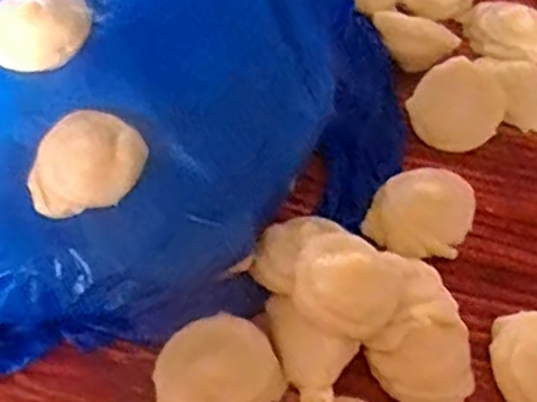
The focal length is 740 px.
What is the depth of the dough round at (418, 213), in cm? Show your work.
Opposite edges: (363, 219), (474, 219)
Actual span ≈ 9.2 cm
Span in the image = 474 - 363 = 111 px
Depth = focal length * actual span / span in the image = 740 * 9.2 / 111 = 61.3 cm
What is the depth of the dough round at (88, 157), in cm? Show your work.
Opposite edges: (32, 164), (145, 164)
Actual span ≈ 8.2 cm
Span in the image = 145 - 32 = 113 px
Depth = focal length * actual span / span in the image = 740 * 8.2 / 113 = 53.7 cm
